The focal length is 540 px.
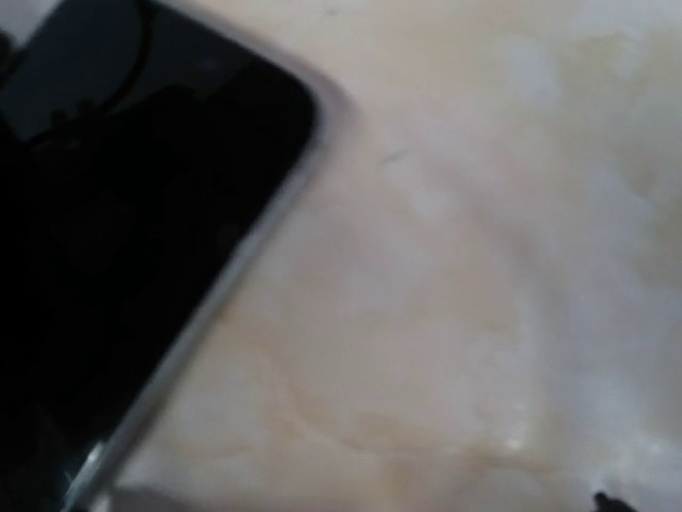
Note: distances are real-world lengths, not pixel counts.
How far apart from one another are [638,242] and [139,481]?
112mm

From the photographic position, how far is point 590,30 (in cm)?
11.2

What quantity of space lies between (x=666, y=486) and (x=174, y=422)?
99mm

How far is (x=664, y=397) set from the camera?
0.098 metres

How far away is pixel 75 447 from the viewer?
3.89 inches

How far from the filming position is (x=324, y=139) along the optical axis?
10.9cm

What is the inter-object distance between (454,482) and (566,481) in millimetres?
22

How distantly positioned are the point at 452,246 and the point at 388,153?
23 millimetres

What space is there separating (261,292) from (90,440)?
0.046m

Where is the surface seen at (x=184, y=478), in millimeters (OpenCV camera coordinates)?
(-29, 43, 99)

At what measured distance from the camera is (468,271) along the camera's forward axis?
4.08 inches

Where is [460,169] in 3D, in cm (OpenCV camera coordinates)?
(2.5, -1.8, 10.7)

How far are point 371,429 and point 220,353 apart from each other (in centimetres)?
3.2

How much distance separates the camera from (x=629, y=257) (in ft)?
0.338

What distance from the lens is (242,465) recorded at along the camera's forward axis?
0.324ft

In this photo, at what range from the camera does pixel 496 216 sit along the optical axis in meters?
0.105

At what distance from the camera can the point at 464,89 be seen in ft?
0.361

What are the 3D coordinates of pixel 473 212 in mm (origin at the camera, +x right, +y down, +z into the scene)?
(27, -9, 106)
